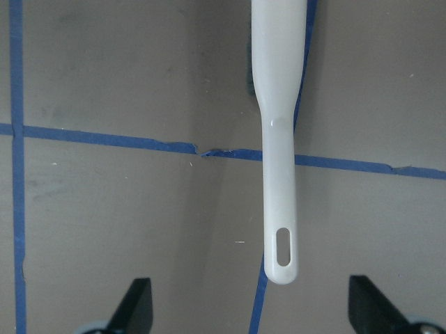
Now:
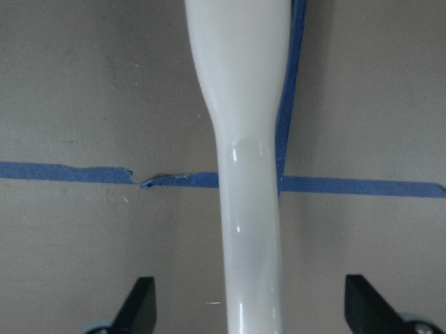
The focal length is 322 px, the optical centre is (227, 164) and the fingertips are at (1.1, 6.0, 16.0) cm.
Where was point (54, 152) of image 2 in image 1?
[150, 131]
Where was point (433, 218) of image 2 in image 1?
[386, 189]
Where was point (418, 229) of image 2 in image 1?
[376, 196]
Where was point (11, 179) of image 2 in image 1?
[121, 147]
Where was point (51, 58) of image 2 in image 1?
[158, 74]
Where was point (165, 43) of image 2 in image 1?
[226, 69]
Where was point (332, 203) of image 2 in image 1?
[321, 174]
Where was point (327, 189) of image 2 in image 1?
[318, 164]
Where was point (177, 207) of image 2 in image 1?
[223, 171]
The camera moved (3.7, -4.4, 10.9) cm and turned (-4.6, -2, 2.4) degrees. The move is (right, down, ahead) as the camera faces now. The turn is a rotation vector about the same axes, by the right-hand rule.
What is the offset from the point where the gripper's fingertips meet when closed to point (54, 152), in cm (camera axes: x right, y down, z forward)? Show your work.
In image 1: (150, 131)
Lens distortion: small
Corrected for the turn = (150, 131) rotated by (4.6, 2, -2.4) degrees = (159, 108)
Parallax in x = 159 − 54 = 105 px
Pixels from centre = 159 − 227 = -68 px
Depth = (focal length × move right − pixels from centre × move ahead) / parallax = (322 × 3.7 − (-68) × 10.9) / 105 = (1191.4 − (-741.2)) / 105 = 1932.6 / 105 = 18.4 cm
Right of the camera = (x − centre x) × depth / focal length = (54 − 227) × 18.4 / 322 = -9.9 cm
Down from the camera = (y − centre y) × depth / focal length = (152 − 164) × 18.4 / 322 = -0.7 cm
From the fingertips = (right, down, depth) − fingertips = (-9.9, -0.7, 18.4) − (1.1, 6.0, 16.0) = (-11.0, -6.7, 2.4) cm
Between the fingers? no
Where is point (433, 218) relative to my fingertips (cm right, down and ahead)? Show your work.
In image 1: (386, 189)
Lens distortion: small
Corrected for the turn = (386, 189) rotated by (4.6, 2, -2.4) degrees = (400, 156)
Parallax in y = 156 − 218 = -62 px
Pixels from centre = 156 − 164 = -8 px
Depth = (focal length × move down − pixels from centre × move ahead) / parallax = (322 × (-4.4) − (-8) × 10.9) / (-62) = (-1416.8 − (-87.2)) / (-62) = -1329.6 / (-62) = 21.4 cm
Right of the camera = (x − centre x) × depth / focal length = (433 − 227) × 21.4 / 322 = 13.7 cm
Down from the camera = (y − centre y) × depth / focal length = (218 − 164) × 21.4 / 322 = 3.6 cm
From the fingertips = (right, down, depth) − fingertips = (13.7, 3.6, 21.4) − (1.1, 6.0, 16.0) = (12.6, -2.4, 5.4) cm
Between the fingers? no
